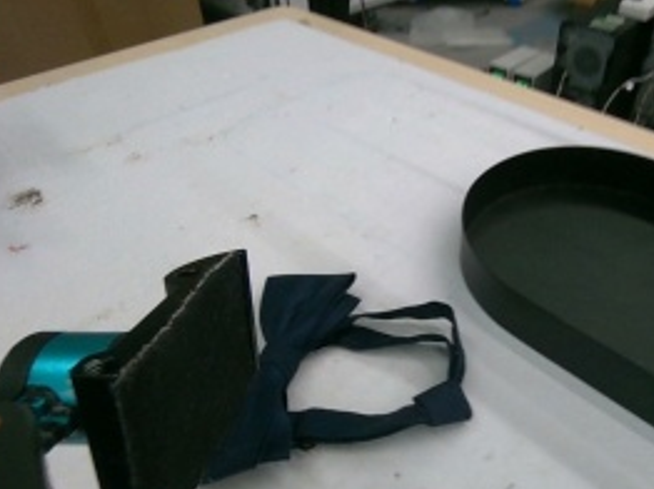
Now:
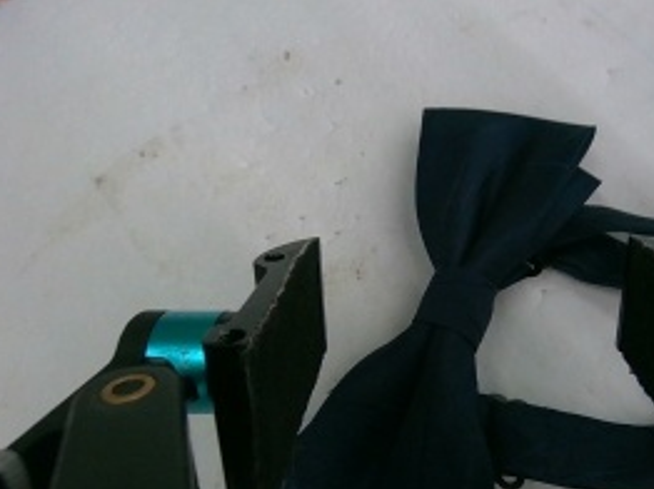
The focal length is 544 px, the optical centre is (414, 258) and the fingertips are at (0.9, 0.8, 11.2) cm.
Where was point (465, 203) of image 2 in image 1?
[286, 312]
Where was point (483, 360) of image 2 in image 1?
[296, 395]
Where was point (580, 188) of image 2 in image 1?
[348, 302]
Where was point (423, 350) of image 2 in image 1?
[259, 380]
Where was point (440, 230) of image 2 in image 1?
[270, 324]
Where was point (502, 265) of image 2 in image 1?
[303, 337]
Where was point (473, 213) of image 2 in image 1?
[289, 318]
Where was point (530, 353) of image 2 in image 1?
[324, 388]
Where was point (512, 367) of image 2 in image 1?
[313, 397]
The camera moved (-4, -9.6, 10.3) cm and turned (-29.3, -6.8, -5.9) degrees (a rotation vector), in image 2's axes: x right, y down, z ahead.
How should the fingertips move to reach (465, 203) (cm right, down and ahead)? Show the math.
Match in image 1: (286, 312)
Lens distortion: small
With the camera's turn undone = (286, 312) rotated by (29.3, 6.8, 5.9) degrees = (356, 11)
Disparity in y = 11 − 203 = -192 px
Pixels from centre = 11 − 258 = -247 px
Depth = (focal length × move down − pixels from centre × move ahead) ÷ disparity = (544 × (-9.6) − (-247) × 10.3) ÷ (-192) = (-5222.4 − (-2544.1)) ÷ (-192) = -2678.3 ÷ (-192) = 13.9 cm
Right of the camera = (x − centre x) × depth ÷ focal length = (465 − 414) × 13.9 ÷ 544 = 1.3 cm
Down from the camera = (y − centre y) × depth ÷ focal length = (203 − 258) × 13.9 ÷ 544 = -1.4 cm
Offset = (right, down, depth) − fingertips = (1.3, -1.4, 13.9) − (0.9, 0.8, 11.2) = (0.4, -2.2, 2.7) cm
Would the fingertips close on that exact spot? no
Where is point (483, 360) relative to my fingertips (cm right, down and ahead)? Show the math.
Match in image 1: (296, 395)
Lens distortion: small
With the camera's turn undone = (296, 395) rotated by (29.3, 6.8, 5.9) degrees = (364, 101)
Disparity in y = 101 − 360 = -259 px
Pixels from centre = 101 − 258 = -157 px
Depth = (focal length × move down − pixels from centre × move ahead) ÷ disparity = (544 × (-9.6) − (-157) × 10.3) ÷ (-259) = (-5222.4 − (-1617.1)) ÷ (-259) = -3605.3 ÷ (-259) = 13.9 cm
Right of the camera = (x − centre x) × depth ÷ focal length = (483 − 414) × 13.9 ÷ 544 = 1.8 cm
Down from the camera = (y − centre y) × depth ÷ focal length = (360 − 258) × 13.9 ÷ 544 = 2.6 cm
Offset = (right, down, depth) − fingertips = (1.8, 2.6, 13.9) − (0.9, 0.8, 11.2) = (0.9, 1.8, 2.7) cm
Would the fingertips close on that exact spot? no
